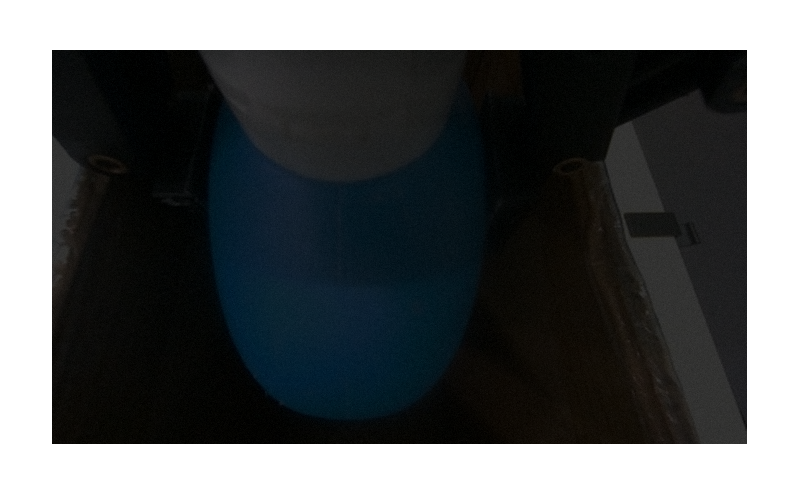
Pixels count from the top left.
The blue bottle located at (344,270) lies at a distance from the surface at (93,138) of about 49 millimeters.
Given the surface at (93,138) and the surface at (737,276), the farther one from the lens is the surface at (737,276).
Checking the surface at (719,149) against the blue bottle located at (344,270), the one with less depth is the blue bottle located at (344,270).
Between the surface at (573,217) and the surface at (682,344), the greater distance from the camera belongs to the surface at (682,344).
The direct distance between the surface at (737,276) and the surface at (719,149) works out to 460 millimeters.
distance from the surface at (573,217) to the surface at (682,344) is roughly 256 millimeters
